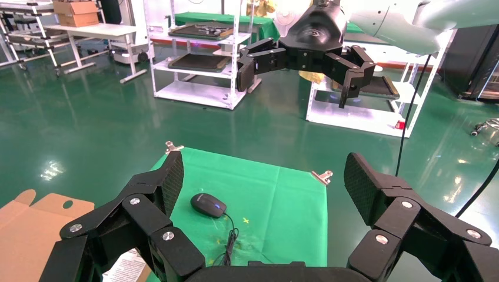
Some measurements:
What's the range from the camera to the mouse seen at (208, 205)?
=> Approx. 26.8 in.
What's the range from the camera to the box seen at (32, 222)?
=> Approx. 24.3 in.
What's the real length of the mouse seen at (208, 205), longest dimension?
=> Approx. 3.7 in.
